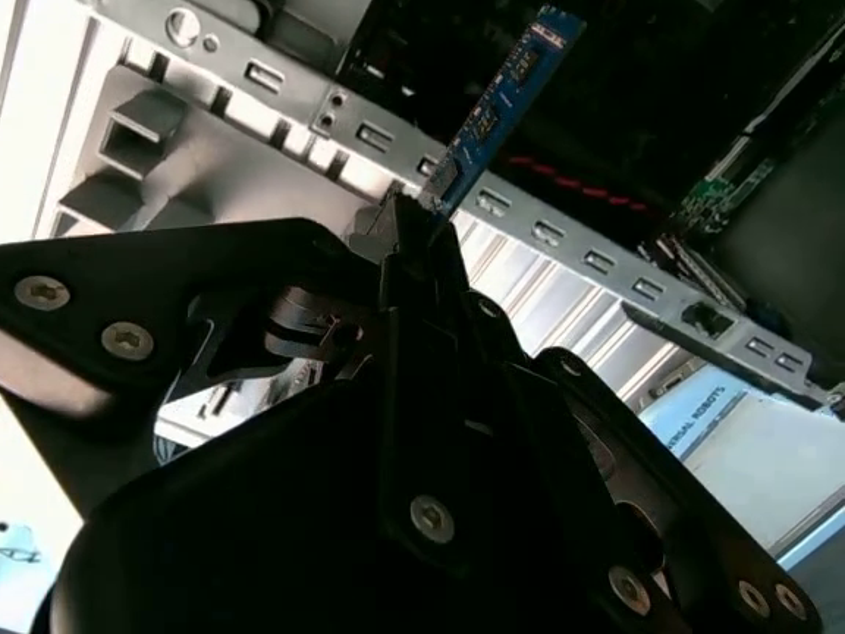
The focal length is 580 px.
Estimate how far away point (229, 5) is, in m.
0.166
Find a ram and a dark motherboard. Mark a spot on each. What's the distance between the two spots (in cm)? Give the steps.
Ram: pixel (503, 101), depth: about 14.2 cm
Dark motherboard: pixel (641, 16), depth: about 30.2 cm
Difference in the image plane: about 14.4 cm
Depth difference = 30.2 - 14.2 = 16.0 cm
Straight-line distance = sqrt(difference in the image plane^2 + depth difference^2) = sqrt(14.4^2 + 16.0^2) = 21.5 cm
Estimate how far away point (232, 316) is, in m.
0.102
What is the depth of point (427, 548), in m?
0.063
